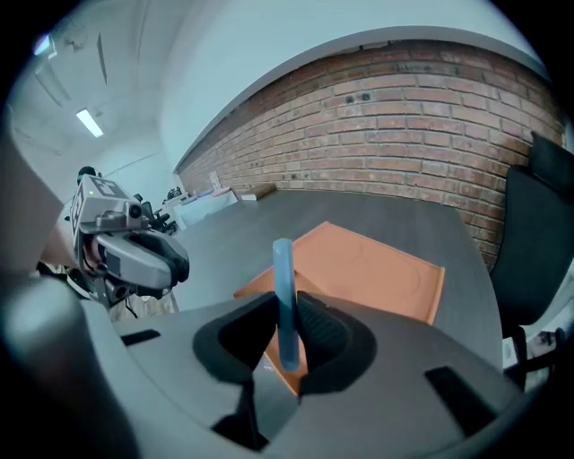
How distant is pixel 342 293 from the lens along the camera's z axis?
16.3 cm

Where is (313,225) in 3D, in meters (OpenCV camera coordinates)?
(0.090, -0.006, 0.453)

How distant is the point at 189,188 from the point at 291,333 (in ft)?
11.917

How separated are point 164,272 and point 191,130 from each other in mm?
1813

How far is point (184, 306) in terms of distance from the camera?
255mm

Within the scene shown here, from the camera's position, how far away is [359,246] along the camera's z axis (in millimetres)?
225

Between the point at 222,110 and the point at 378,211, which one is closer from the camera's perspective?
the point at 378,211

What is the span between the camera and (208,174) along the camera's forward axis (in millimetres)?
1646

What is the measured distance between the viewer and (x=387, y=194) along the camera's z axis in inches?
20.64

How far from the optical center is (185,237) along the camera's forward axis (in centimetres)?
60.6

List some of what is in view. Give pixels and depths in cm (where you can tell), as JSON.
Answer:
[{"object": "orange box", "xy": [368, 270], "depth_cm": 18.0}, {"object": "brick wall", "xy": [404, 135]}]

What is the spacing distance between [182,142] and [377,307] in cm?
246.5

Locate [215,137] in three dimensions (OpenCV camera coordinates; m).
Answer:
(-0.725, -0.913, 1.128)

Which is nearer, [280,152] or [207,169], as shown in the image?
[280,152]

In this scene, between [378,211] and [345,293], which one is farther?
[378,211]

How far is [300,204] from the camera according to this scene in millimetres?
626

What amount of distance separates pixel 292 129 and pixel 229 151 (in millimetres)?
755

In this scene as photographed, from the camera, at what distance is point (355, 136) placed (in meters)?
0.493
